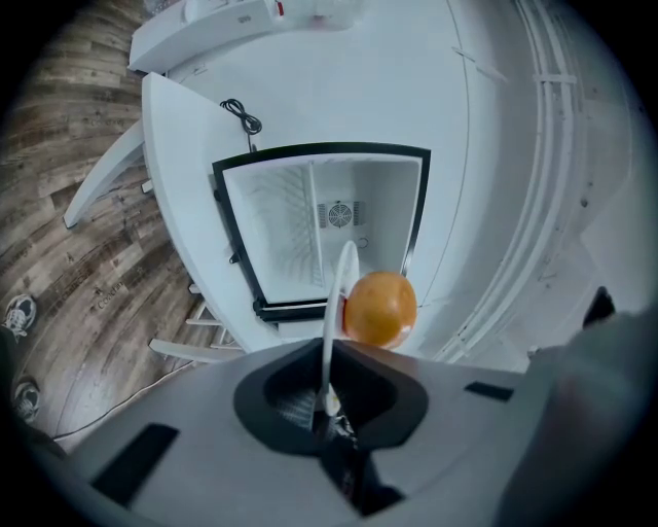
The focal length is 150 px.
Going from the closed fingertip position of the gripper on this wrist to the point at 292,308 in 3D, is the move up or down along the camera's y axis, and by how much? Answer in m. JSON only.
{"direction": "down", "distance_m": 0.081}

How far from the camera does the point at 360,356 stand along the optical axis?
0.082 metres

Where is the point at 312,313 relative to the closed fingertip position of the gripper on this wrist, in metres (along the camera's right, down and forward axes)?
(-0.056, 0.094, 0.337)

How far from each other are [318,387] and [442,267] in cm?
175.0

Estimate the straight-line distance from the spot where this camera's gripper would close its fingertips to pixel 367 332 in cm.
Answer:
3.3

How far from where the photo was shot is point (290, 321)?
453mm

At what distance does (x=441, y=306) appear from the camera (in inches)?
70.57

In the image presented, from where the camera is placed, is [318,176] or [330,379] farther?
[318,176]

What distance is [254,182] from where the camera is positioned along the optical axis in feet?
1.239

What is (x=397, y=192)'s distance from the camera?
1.235ft

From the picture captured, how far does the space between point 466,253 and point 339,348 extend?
1.893 metres

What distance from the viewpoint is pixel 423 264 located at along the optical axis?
4.379 feet

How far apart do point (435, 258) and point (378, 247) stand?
1.138 metres

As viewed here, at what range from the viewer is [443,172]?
0.877 metres

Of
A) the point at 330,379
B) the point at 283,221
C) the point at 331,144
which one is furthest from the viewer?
the point at 283,221

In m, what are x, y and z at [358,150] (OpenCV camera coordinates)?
(0.058, -0.217, 0.257)

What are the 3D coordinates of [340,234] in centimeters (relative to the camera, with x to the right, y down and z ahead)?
(4.7, -11.2, 57.8)

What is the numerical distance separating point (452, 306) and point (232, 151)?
2.707 metres

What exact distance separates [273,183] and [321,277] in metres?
0.341

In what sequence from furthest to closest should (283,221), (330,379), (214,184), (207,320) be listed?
(207,320) → (283,221) → (214,184) → (330,379)

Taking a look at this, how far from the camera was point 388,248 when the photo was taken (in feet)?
1.593

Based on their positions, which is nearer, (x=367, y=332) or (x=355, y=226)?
(x=367, y=332)

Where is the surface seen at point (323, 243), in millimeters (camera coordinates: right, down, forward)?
(-19, -79, 592)

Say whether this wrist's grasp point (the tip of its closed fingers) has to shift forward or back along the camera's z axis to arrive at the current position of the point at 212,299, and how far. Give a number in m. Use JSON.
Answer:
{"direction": "forward", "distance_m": 0.161}

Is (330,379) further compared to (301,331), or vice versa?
(301,331)

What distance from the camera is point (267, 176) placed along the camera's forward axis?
16.93 inches

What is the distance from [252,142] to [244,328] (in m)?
0.614
